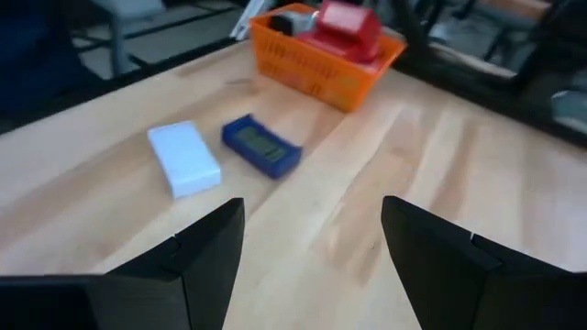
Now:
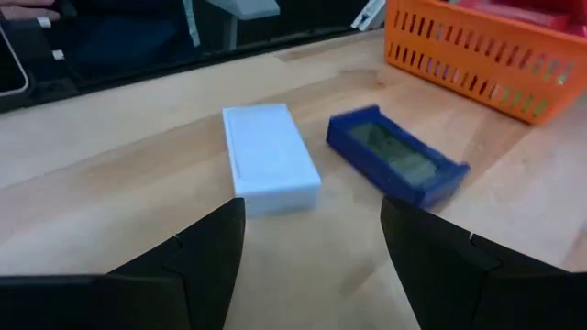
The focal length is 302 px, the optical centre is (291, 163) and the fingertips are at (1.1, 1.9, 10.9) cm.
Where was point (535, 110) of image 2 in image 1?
[346, 104]
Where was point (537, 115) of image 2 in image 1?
[347, 107]
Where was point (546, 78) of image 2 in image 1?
[347, 87]
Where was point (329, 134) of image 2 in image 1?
[223, 136]
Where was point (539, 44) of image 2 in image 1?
[341, 68]
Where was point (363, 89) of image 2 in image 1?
[243, 96]
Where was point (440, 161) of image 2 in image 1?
[288, 147]
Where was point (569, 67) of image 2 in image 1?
[356, 81]
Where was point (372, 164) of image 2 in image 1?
[250, 153]
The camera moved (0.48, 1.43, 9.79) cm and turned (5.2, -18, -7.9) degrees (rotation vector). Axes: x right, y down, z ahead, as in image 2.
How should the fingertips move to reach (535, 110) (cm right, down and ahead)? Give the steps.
Match in image 1: (346, 104)
Lens distortion: small
Corrected for the turn = (346, 104) rotated by (-5.2, 18, 7.9) degrees = (459, 143)
Disparity in x = 459 - 535 = -76 px
Pixels from centre = 459 - 291 = 168 px
Depth = (focal length × move right - pixels from centre × move ahead) / disparity = (302 × 0.48 - 168 × 9.79) / (-76) = (144.96 - 1644.72) / (-76) = -1499.76 / (-76) = 19.7 cm
Right of the camera ≈ 16.1 cm
Down from the camera ≈ -3.5 cm
From the fingertips = (right, down, depth) - fingertips = (16.1, -3.5, 19.7) - (1.1, 1.9, 10.9) = (15.0, -5.4, 8.8) cm
Between the fingers? no
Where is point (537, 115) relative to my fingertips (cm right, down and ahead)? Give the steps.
Match in image 1: (347, 107)
Lens distortion: small
Corrected for the turn = (347, 107) rotated by (-5.2, 18, 7.9) degrees = (460, 146)
Disparity in x = 460 - 537 = -77 px
Pixels from centre = 460 - 291 = 169 px
Depth = (focal length × move right - pixels from centre × move ahead) / disparity = (302 × 0.48 - 169 × 9.79) / (-77) = (144.96 - 1654.51) / (-77) = -1509.55 / (-77) = 19.6 cm
Right of the camera ≈ 16.2 cm
Down from the camera ≈ -3.2 cm
From the fingertips = (right, down, depth) - fingertips = (16.2, -3.2, 19.6) - (1.1, 1.9, 10.9) = (15.1, -5.1, 8.7) cm
Between the fingers? no
